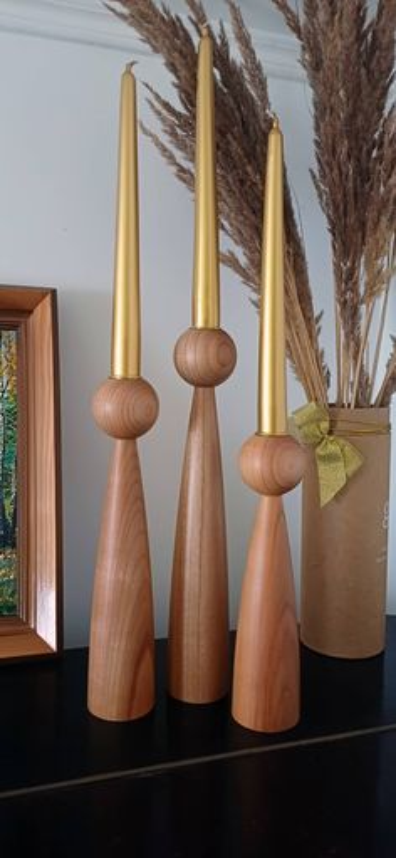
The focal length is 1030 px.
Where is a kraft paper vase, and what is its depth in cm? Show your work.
Pixel: (348, 544)
Endpoints: (338, 657), (361, 408)
Apparent size = sqrt((361 - 338)^2 + (657 - 408)^2) = 250 px
Real size ≈ 22.8 cm
Depth = focal length * real size / apparent size = 1030 * 22.8 / 250 = 93.9 cm
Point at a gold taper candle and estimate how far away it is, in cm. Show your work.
Pixel: (272, 296)
Endpoints: (272, 434), (276, 118)
Apparent size = sqrt((276 - 272)^2 + (434 - 118)^2) = 316 px
Real size ≈ 24.6 cm
Depth = focal length * real size / apparent size = 1030 * 24.6 / 316 = 80.2 cm
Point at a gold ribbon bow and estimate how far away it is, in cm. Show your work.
Pixel: (328, 450)
Endpoints: (307, 405), (343, 487)
Apparent size = sqrt((343 - 307)^2 + (487 - 405)^2) = 90 px
Real size ≈ 8.0 cm
Depth = focal length * real size / apparent size = 1030 * 8.0 / 90 = 91.6 cm
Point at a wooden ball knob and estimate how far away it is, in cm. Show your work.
Pixel: (272, 464)
Endpoints: (240, 464), (306, 464)
Apparent size = 306 - 240 = 66 px
Real size ≈ 5.0 cm
Depth = focal length * real size / apparent size = 1030 * 5.0 / 66 = 78.0 cm
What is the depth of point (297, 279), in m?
0.94
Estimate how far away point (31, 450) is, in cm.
96.2
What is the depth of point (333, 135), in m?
0.90
